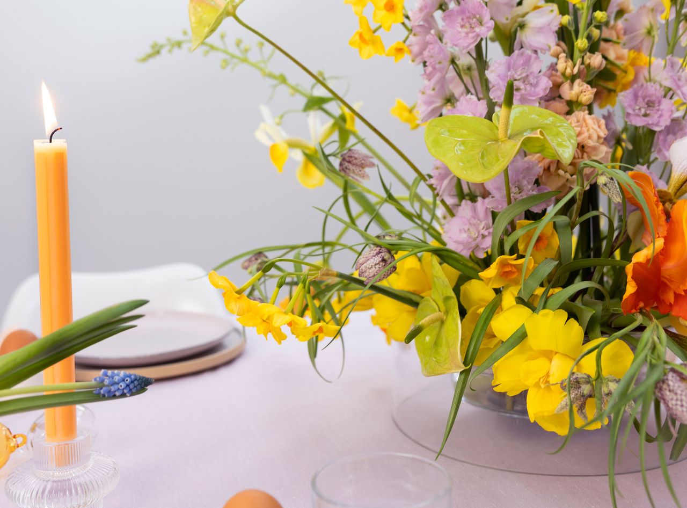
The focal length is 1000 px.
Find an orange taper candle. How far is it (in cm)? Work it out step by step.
Pixel: (53, 262)
Edge pixels: (44, 83), (61, 441)
Size in the image = √((61 − 44)² + (441 − 83)²) = 358 px
True size ≈ 24.7 cm
Distance from the camera = focal length × true size ÷ size in the image = 1000 × 24.7 ÷ 358 = 69.0 cm
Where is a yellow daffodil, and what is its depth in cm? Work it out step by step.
Pixel: (554, 367)
Edge pixels: (495, 390), (620, 341)
Size in the image = √((620 − 495)² + (390 − 341)²) = 134 px
True size ≈ 9.3 cm
Distance from the camera = focal length × true size ÷ size in the image = 1000 × 9.3 ÷ 134 = 69.4 cm
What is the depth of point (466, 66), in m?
0.811
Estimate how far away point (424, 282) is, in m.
0.833
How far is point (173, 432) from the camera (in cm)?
89.2
